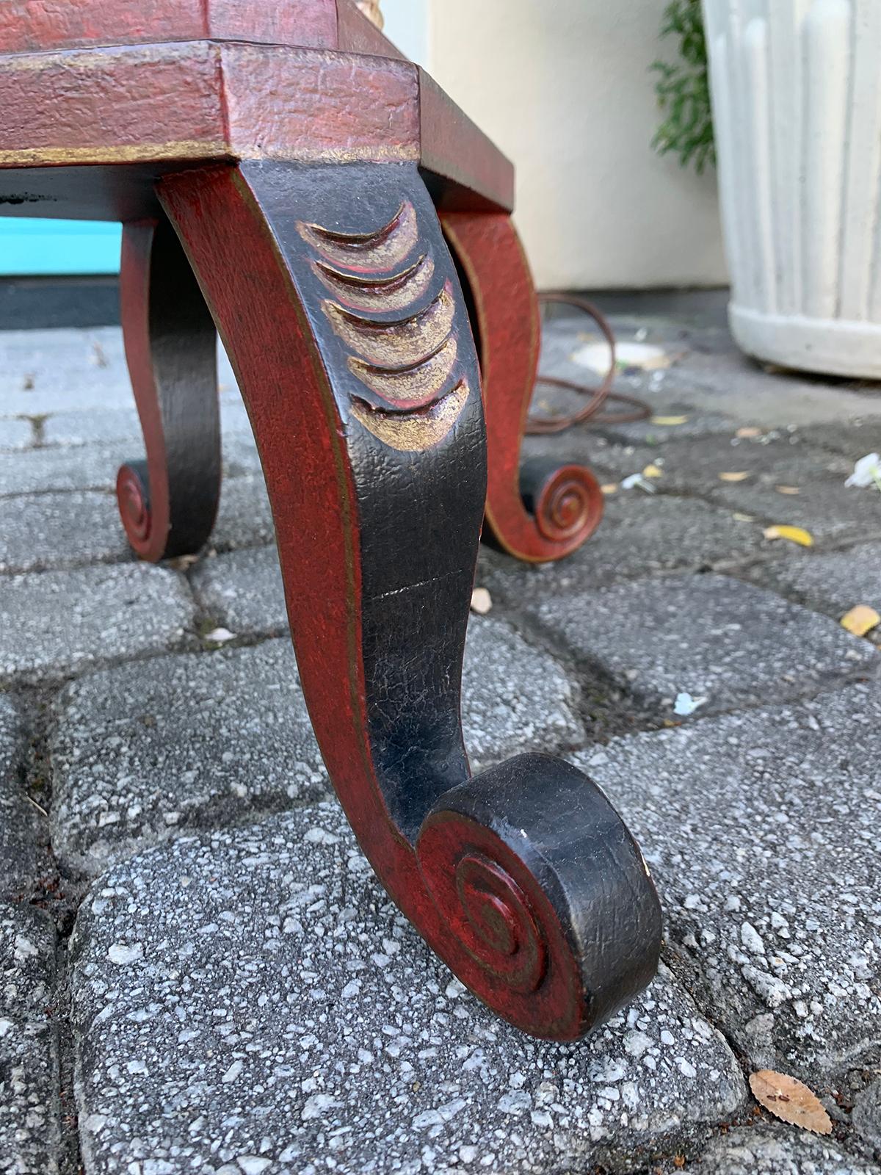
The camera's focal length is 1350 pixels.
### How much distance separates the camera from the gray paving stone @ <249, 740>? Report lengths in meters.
Around 0.524 m.

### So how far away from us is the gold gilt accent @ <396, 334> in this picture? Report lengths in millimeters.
Roughly 358 mm from the viewpoint.

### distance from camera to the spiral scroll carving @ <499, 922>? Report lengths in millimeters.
Looks like 347 mm.

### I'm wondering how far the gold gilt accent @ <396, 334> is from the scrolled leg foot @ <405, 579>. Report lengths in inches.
About 2.6 in apart.

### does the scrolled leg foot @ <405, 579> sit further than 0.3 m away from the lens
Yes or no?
Yes

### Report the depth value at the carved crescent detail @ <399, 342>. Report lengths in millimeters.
Close to 357 mm.

